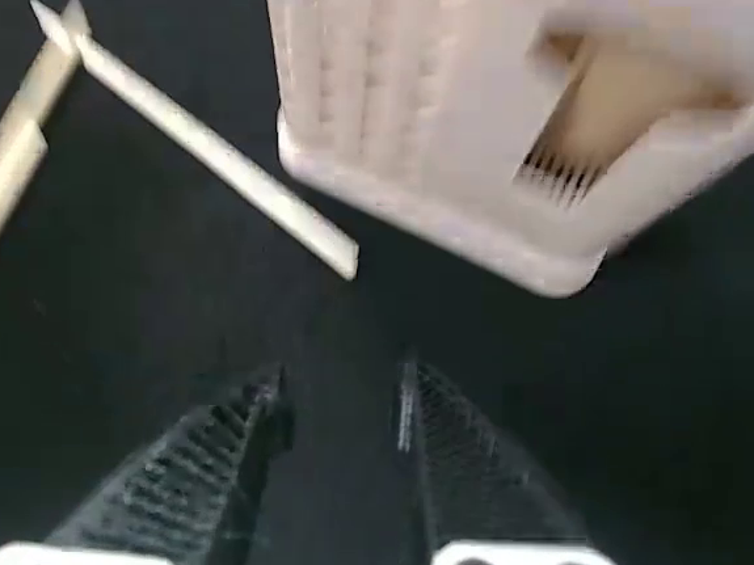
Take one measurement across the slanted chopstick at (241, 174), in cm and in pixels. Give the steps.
True size ≈ 17.6 cm
Edge pixels: (32, 10), (357, 265)
Size in the image = √((357 − 32)² + (265 − 10)²) = 413 px
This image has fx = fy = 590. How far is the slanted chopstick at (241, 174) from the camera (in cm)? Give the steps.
Distance = focal length × true size ÷ size in the image = 590 × 17.6 ÷ 413 = 25.1 cm
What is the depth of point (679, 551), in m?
0.201
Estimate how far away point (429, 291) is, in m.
0.224
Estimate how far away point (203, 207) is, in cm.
23.2
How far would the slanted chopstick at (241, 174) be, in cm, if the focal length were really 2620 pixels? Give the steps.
Distance = focal length × true size ÷ size in the image = 2620 × 17.6 ÷ 413 = 111.7 cm
